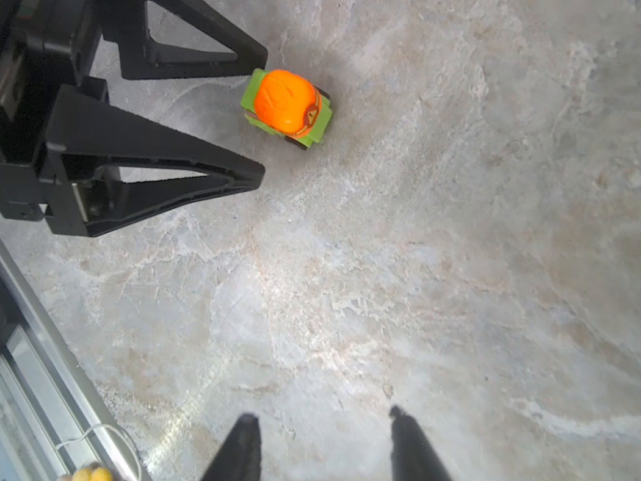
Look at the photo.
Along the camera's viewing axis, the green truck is 19.1 cm out.
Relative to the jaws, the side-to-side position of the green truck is 1.6 cm left.
